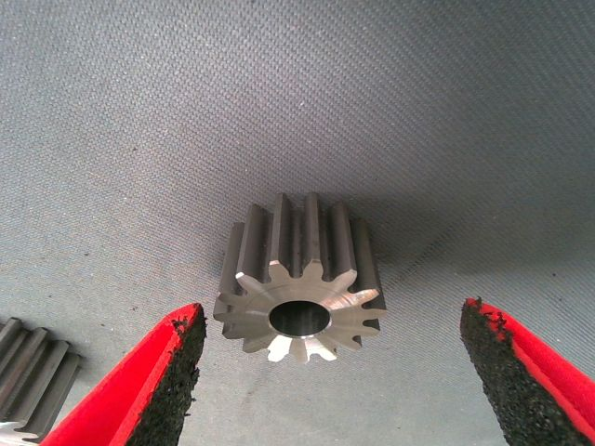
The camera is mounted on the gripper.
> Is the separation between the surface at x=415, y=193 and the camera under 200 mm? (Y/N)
Y
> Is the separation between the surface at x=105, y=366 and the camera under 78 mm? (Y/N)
N
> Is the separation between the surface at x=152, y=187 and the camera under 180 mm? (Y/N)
Y
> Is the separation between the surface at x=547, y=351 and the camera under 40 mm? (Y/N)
N
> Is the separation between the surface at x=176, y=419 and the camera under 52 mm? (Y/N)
N
